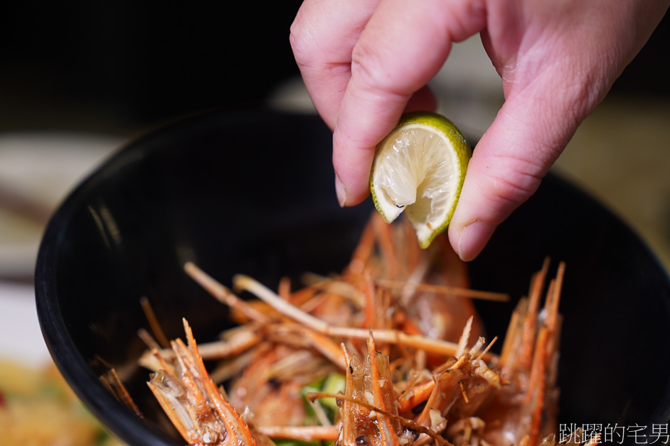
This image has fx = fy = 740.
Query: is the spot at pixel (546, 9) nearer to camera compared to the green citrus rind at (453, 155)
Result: Yes
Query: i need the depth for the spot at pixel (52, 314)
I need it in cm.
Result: 20.9
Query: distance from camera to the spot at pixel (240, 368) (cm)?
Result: 29.4
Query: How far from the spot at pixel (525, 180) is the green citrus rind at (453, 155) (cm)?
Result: 2.6
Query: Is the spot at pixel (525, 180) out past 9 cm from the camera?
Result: Yes
